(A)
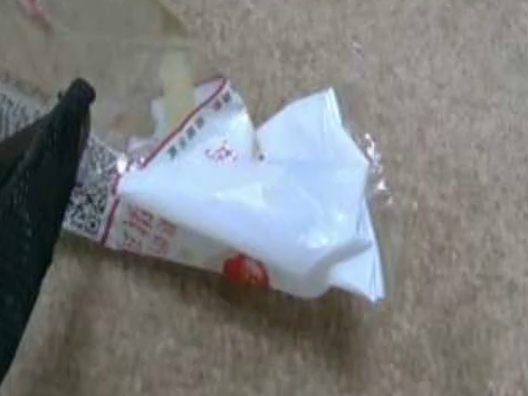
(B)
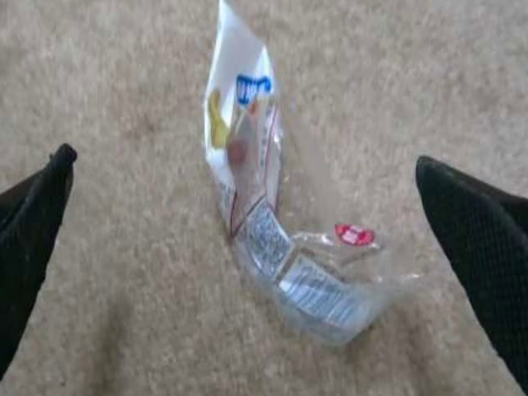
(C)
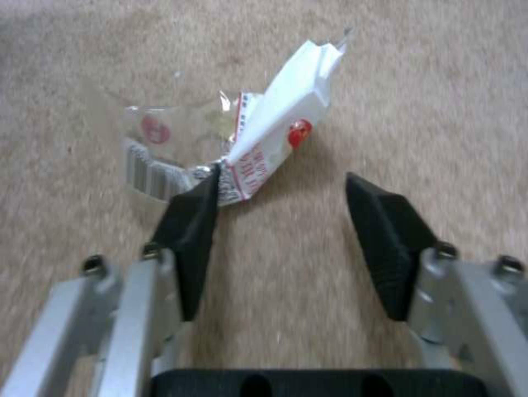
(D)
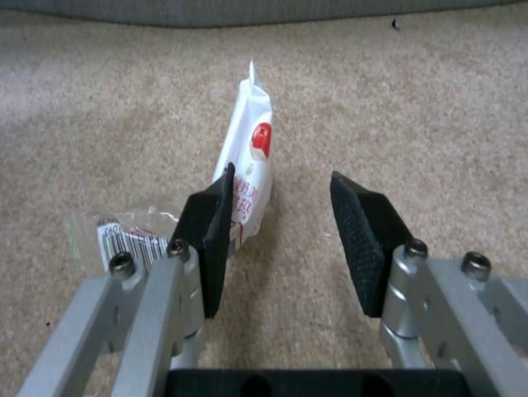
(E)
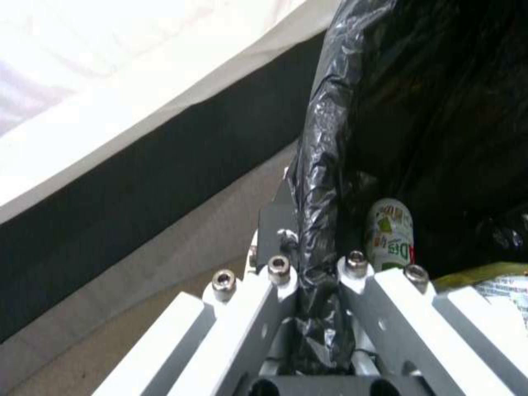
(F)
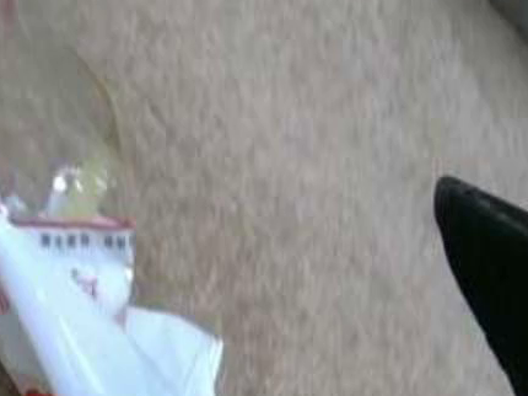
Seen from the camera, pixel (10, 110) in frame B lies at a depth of 19 cm.
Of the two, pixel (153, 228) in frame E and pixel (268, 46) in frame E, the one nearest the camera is pixel (268, 46) in frame E.
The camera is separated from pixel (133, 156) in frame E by 29 cm.
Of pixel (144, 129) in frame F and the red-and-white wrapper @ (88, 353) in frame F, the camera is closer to the red-and-white wrapper @ (88, 353) in frame F.
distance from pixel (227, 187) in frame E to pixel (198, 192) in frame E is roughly 5 cm
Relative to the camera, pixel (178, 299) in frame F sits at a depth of 18 cm.
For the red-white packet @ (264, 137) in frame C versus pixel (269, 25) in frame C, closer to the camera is the red-white packet @ (264, 137) in frame C.
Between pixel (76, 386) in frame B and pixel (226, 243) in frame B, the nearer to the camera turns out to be pixel (76, 386) in frame B.
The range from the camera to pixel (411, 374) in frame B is 15 cm.
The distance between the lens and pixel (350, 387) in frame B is 14 cm.
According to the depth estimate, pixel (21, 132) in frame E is 21 cm from the camera.
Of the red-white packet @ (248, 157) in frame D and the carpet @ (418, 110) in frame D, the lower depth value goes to the red-white packet.
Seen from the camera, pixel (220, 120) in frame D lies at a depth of 23 cm.
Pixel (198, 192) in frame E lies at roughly 38 cm from the camera.
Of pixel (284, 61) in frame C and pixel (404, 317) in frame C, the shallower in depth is pixel (404, 317) in frame C.
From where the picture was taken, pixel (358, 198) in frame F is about 28 cm away.
